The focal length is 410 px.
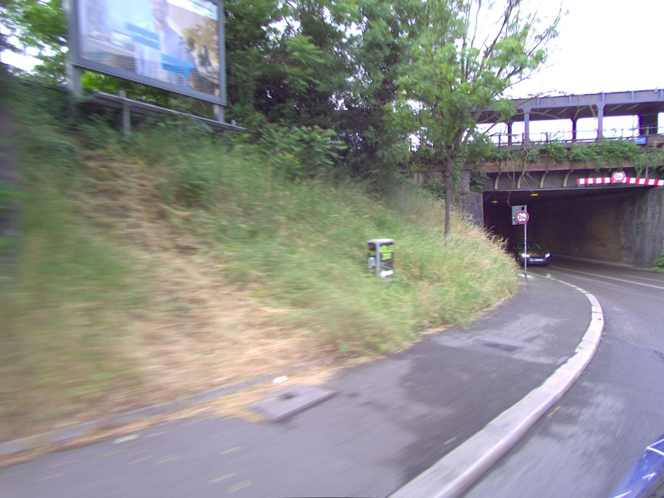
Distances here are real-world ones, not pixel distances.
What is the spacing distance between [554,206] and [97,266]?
36.4m

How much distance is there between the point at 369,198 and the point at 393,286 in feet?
21.1

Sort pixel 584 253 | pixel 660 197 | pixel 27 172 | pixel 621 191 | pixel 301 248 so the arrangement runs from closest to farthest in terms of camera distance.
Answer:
pixel 27 172 < pixel 301 248 < pixel 660 197 < pixel 621 191 < pixel 584 253

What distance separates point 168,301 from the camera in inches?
188

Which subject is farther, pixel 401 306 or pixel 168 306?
pixel 401 306

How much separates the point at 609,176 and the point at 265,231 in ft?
68.6

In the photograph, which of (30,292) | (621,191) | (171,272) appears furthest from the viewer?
(621,191)

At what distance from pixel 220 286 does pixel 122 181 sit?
11.1ft

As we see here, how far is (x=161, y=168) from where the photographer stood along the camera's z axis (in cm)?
813

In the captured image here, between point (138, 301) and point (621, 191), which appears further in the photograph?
point (621, 191)

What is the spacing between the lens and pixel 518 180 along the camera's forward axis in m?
22.2

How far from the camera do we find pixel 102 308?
159 inches

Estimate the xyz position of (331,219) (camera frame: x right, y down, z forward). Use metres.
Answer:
(-0.01, -0.67, 9.68)

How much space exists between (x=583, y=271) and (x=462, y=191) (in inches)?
285

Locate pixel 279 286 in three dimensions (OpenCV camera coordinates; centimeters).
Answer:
(-73, 49, 571)

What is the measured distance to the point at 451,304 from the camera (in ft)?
23.2

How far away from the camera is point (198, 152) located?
8.89 metres

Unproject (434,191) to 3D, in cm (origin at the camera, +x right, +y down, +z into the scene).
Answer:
(517, -280, 2085)

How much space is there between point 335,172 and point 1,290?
35.7 ft

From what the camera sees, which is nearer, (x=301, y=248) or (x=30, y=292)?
(x=30, y=292)

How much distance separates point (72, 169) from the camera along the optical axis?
23.1 ft

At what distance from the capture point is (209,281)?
543 cm

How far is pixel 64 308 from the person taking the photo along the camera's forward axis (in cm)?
356
